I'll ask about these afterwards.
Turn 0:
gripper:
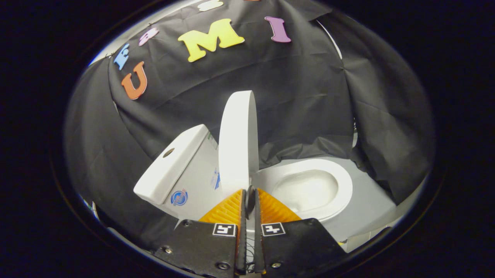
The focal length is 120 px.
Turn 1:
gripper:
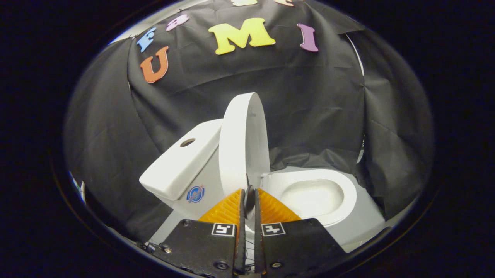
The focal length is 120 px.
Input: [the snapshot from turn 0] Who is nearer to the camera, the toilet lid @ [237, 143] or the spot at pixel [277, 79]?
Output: That would be the toilet lid @ [237, 143].
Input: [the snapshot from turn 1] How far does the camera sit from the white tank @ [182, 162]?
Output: Approximately 0.237 m.
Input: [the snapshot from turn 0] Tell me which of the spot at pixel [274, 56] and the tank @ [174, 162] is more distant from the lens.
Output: The spot at pixel [274, 56] is further.
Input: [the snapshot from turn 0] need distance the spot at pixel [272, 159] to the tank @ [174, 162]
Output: That's roughly 1.107 m.
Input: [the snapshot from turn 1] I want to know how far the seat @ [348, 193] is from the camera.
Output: It's about 0.339 m away.
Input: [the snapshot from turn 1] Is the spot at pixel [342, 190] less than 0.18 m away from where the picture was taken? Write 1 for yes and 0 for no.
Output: 0
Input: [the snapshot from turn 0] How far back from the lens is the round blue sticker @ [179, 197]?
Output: It's roughly 0.234 m from the lens.
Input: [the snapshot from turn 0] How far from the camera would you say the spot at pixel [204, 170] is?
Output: I'd estimate 0.364 m.
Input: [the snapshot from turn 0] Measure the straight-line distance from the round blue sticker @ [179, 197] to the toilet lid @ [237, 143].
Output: It's about 0.239 m.
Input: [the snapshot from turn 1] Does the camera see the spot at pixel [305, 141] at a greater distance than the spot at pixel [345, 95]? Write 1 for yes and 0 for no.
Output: 1
